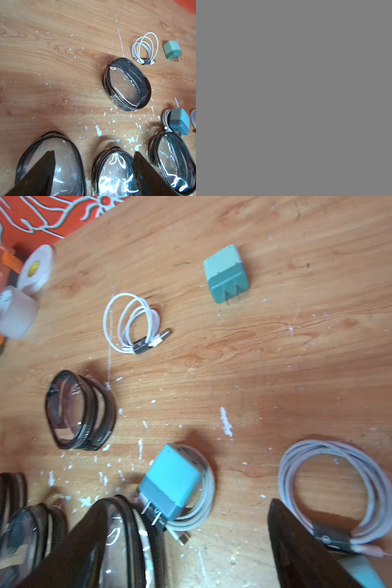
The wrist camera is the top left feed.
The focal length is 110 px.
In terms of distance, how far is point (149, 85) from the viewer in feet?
0.78

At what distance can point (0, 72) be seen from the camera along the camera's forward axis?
15.9 cm

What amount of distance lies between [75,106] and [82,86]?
0.123ft

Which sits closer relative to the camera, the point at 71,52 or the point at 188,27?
the point at 71,52

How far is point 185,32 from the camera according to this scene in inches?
17.34

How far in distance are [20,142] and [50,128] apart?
41mm

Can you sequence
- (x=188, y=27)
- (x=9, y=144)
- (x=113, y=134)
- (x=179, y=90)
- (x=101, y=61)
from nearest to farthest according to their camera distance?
(x=9, y=144) < (x=113, y=134) < (x=101, y=61) < (x=179, y=90) < (x=188, y=27)

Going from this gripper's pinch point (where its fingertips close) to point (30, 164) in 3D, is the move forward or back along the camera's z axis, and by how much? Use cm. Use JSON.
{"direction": "forward", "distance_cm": 3.6}

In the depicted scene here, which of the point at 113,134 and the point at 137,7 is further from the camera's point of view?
the point at 137,7

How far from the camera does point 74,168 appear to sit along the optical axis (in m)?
0.15

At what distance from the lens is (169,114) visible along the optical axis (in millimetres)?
287

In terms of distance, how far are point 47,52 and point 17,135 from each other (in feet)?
0.45

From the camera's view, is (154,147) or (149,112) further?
(149,112)

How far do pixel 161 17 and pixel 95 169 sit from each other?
0.49m

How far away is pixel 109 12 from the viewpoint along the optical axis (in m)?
0.28

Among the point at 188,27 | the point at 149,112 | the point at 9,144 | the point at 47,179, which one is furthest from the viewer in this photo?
the point at 188,27

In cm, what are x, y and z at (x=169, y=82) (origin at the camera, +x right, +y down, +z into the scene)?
(20.8, -4.4, 32.5)

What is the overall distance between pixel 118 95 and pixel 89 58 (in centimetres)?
9.6

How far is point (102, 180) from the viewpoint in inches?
7.06

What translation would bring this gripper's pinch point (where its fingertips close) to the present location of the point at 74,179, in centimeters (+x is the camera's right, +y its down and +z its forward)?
(-2.8, 5.0, 4.7)

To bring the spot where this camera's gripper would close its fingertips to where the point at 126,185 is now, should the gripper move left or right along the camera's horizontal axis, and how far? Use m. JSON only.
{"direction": "right", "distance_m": 0.051}

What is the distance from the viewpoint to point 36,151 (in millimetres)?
135

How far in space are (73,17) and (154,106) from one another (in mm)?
272

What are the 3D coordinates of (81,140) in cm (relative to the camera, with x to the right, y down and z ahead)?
(-2.8, 6.7, 18.7)

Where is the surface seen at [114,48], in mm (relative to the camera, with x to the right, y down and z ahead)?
(40, -114, 265)

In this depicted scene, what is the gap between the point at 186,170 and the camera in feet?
0.77

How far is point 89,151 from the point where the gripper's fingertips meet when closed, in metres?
0.10
